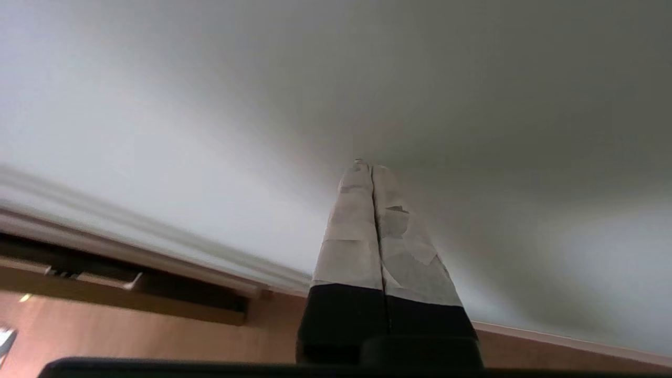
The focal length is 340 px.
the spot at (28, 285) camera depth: 65 cm
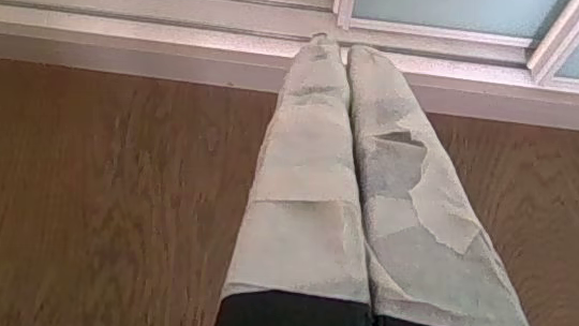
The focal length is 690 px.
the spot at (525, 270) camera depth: 72 cm
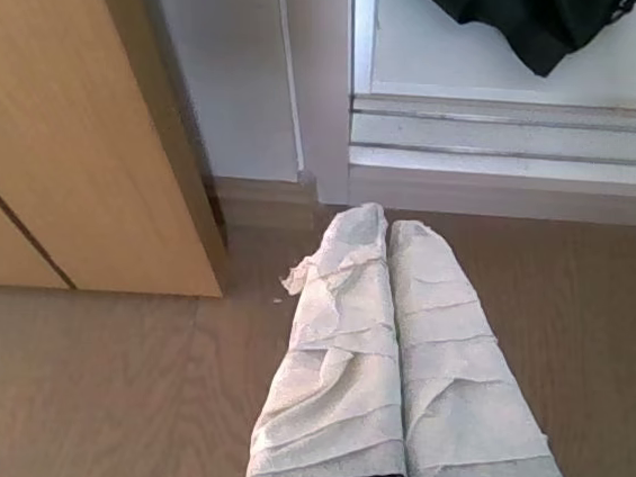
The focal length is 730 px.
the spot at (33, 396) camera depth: 70 cm
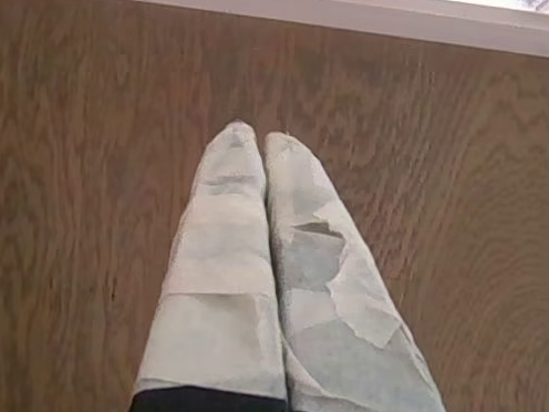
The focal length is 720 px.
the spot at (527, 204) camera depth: 66 cm
